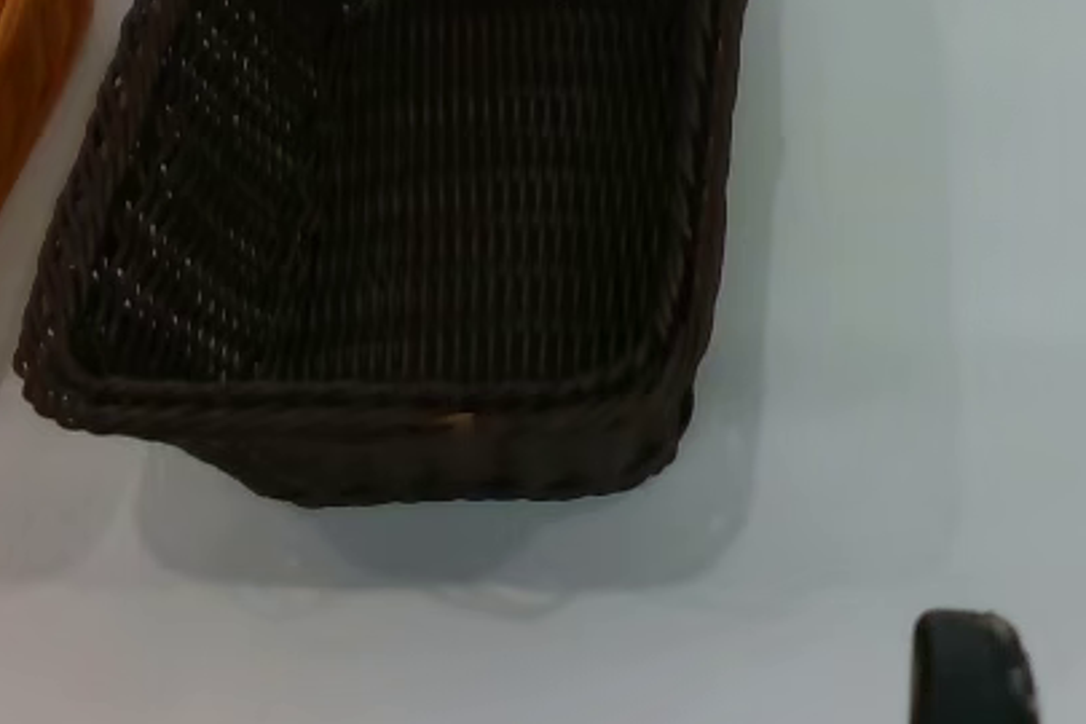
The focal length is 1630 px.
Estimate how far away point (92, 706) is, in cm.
49.4
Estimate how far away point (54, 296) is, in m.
0.466
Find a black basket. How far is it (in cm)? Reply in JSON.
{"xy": [411, 132], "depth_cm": 60.8}
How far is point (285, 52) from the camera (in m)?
0.607
